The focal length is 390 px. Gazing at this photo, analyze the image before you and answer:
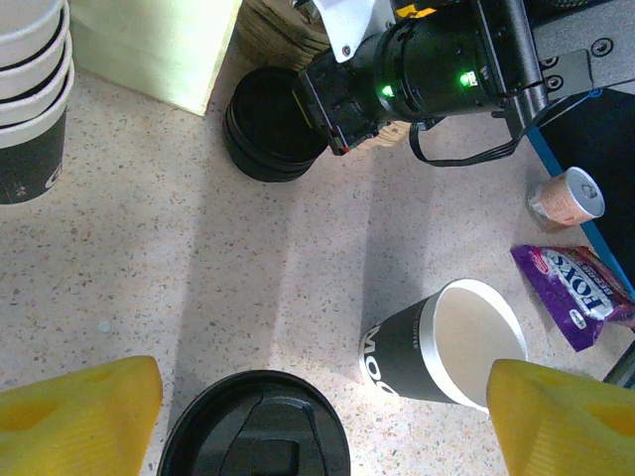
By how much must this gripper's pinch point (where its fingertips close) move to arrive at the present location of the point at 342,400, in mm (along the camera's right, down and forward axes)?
(20, 99, 223)

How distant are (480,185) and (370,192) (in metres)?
0.190

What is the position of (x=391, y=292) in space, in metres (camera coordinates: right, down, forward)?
(0.073, 0.054, 0.380)

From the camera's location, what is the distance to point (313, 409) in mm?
175

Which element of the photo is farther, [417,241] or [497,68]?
[417,241]

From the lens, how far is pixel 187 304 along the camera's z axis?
0.287 metres

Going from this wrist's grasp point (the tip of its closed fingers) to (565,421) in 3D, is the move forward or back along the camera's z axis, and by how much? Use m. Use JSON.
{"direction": "back", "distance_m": 0.028}

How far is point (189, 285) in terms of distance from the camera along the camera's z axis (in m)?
0.294

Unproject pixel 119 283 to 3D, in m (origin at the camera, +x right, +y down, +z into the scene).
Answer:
(-0.140, 0.032, 0.272)

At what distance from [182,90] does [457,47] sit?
23.2 centimetres

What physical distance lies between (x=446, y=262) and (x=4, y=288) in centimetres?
39.1

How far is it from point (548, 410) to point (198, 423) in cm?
13.6

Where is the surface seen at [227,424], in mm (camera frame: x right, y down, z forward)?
(-37, 77, 157)

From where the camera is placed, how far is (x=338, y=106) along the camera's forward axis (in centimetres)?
26.1

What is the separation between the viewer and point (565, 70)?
160 millimetres

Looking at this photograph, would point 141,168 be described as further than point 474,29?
Yes

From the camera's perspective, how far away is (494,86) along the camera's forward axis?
179 millimetres

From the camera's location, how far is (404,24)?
0.220m

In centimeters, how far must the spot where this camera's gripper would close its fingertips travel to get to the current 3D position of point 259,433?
8.9

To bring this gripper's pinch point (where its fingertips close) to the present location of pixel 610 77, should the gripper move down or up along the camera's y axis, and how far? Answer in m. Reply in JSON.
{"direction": "up", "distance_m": 0.097}

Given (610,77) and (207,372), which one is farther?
(207,372)

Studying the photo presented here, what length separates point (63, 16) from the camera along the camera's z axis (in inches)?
6.50

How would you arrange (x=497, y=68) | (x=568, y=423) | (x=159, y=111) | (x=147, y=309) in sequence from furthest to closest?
(x=159, y=111)
(x=147, y=309)
(x=497, y=68)
(x=568, y=423)

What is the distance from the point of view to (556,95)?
0.551 ft

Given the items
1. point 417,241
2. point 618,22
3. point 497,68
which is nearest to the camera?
point 618,22

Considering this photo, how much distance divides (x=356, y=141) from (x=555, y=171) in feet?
1.700

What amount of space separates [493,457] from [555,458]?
36.0 centimetres
